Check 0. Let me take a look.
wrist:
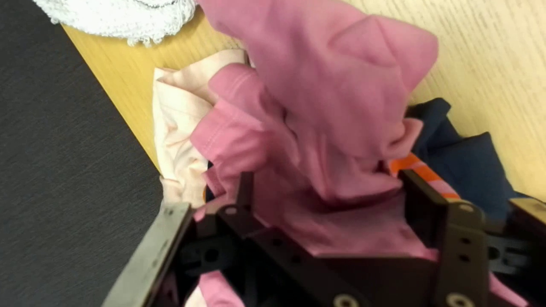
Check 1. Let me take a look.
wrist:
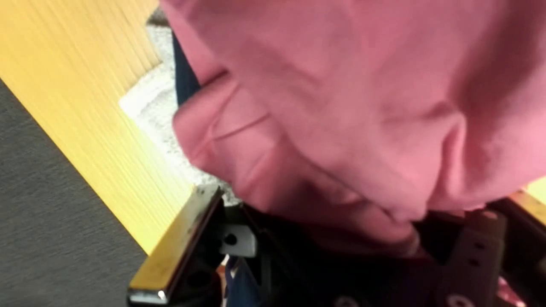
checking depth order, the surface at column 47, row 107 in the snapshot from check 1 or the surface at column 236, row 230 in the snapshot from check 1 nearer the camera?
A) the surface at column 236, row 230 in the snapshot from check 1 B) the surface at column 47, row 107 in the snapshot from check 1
A
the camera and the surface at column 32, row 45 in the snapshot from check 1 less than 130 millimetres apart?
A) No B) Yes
A
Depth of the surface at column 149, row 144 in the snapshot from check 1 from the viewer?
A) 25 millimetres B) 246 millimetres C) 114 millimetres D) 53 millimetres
B
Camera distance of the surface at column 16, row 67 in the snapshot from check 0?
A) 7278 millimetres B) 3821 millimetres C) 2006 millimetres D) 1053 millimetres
D
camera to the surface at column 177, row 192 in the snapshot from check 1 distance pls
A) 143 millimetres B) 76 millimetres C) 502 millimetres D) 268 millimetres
D
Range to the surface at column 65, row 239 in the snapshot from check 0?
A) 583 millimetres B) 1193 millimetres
B
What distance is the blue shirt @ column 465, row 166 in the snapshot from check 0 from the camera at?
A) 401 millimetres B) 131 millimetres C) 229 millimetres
C
